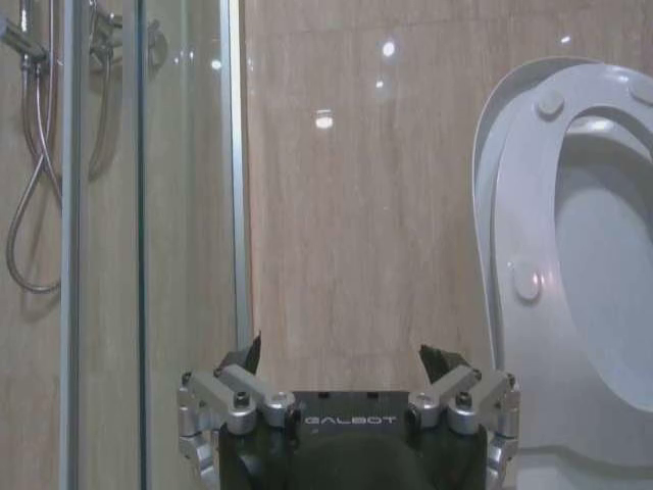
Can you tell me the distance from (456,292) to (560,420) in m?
0.366

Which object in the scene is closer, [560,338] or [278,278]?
[560,338]

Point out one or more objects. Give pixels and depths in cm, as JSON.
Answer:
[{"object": "lid", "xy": [490, 174], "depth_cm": 46.5}]

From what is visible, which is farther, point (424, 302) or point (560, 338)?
point (424, 302)

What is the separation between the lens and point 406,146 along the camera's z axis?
2.588 feet

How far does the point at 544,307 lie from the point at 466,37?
62.3 cm

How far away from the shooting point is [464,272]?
0.752 metres

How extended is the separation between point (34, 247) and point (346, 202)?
76.4 cm

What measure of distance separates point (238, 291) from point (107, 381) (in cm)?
37.1

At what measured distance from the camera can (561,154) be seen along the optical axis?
48.1 centimetres

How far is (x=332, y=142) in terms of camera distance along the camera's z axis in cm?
80.0

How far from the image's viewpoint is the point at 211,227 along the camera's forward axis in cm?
64.8

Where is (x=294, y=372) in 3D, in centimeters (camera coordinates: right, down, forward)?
(-7.7, 20.3, 74.3)

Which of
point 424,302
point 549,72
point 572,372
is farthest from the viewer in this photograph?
point 424,302

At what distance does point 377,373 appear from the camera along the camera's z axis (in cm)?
73.7

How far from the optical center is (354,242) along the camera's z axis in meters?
0.769

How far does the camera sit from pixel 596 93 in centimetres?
45.4

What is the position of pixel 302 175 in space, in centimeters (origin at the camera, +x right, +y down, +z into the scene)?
(-6.3, -13.7, 79.4)
